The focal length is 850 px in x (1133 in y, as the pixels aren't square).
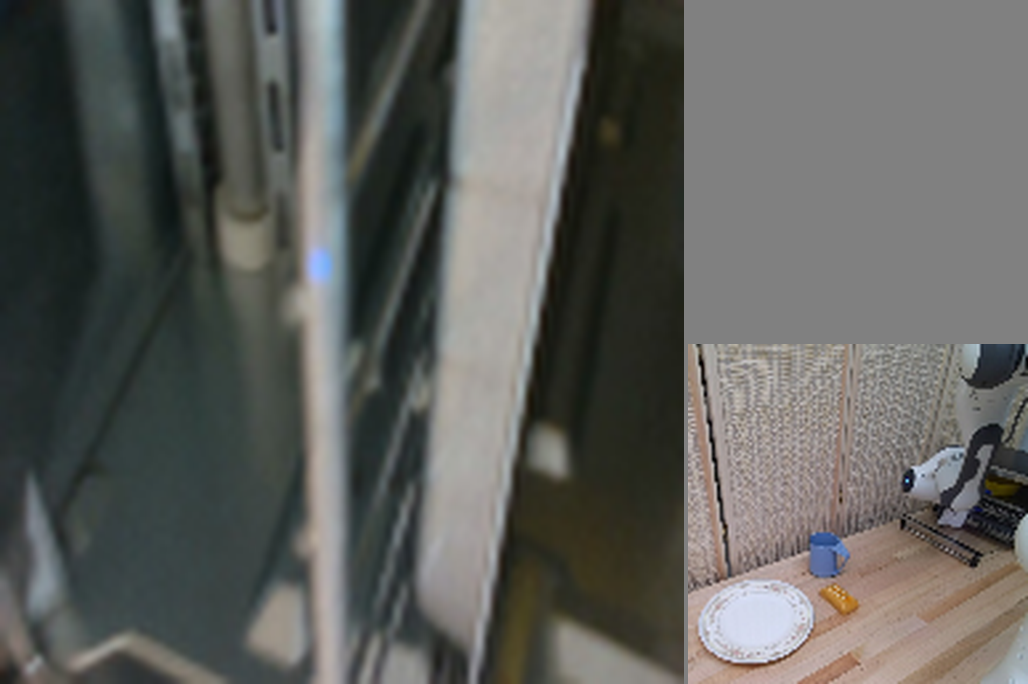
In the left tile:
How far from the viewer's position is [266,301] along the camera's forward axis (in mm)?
217

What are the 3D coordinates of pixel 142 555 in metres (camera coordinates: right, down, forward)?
(-0.043, 0.035, 0.188)

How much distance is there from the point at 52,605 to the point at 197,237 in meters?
0.08

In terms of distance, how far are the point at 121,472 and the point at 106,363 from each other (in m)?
0.02

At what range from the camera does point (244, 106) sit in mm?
203

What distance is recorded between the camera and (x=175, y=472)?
19.7cm

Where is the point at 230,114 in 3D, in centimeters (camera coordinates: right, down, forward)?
(-2.6, -4.1, 20.4)

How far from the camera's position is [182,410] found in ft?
0.67

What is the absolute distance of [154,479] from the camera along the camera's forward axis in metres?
0.20

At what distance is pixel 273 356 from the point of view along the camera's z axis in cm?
21.0

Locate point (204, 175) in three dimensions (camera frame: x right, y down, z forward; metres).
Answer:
(-0.035, -0.032, 0.217)

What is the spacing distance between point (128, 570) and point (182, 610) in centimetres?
1.4

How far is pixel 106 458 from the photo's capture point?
198 millimetres

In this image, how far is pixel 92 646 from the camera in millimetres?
180

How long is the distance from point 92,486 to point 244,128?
0.236ft

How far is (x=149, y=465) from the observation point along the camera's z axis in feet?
0.65

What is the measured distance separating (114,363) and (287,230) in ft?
0.16
